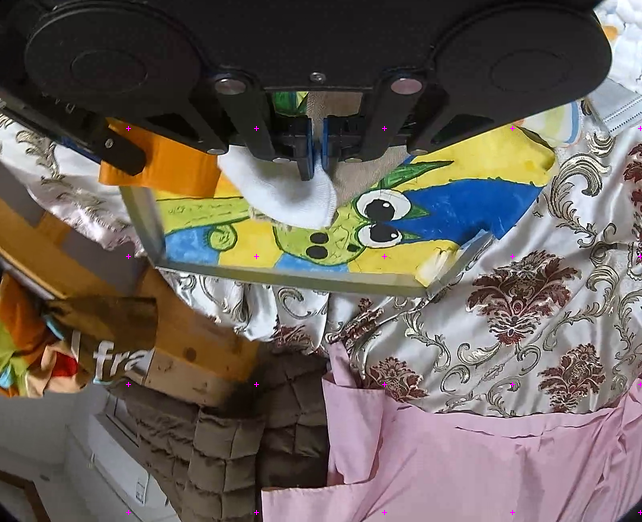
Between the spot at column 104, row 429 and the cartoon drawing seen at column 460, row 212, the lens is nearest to the cartoon drawing seen at column 460, row 212.
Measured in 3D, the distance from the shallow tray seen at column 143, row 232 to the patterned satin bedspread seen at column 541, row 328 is 51.2 centimetres.
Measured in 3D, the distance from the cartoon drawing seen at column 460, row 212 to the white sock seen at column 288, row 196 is 20.3 centimetres.
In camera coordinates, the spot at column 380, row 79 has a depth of 5.8 centimetres.
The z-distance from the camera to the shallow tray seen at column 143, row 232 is 28.1 centimetres.
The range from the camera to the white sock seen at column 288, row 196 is 14.7 centimetres.
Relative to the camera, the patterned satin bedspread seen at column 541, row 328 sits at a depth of 32.0 centimetres.
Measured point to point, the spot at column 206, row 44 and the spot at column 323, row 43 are 2.2 centimetres apart.
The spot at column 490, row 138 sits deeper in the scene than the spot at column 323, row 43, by 15.5 centimetres.
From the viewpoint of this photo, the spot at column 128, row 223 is 28.6 centimetres away.
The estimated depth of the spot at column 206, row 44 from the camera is 4.6 centimetres.
